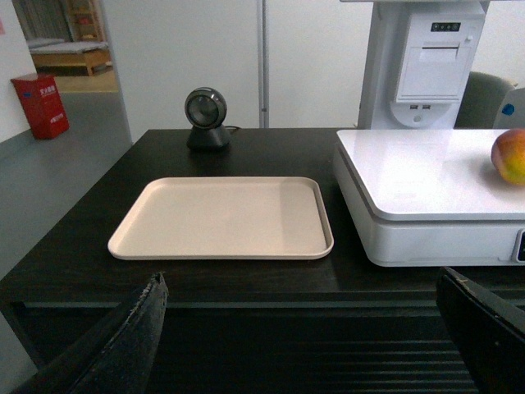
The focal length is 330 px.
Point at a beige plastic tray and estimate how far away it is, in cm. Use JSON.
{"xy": [183, 217], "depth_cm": 51.1}
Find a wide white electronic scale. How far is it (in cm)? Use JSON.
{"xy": [440, 226], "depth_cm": 36.4}
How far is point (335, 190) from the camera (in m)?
0.580
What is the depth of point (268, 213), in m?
0.518
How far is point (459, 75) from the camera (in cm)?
58.3
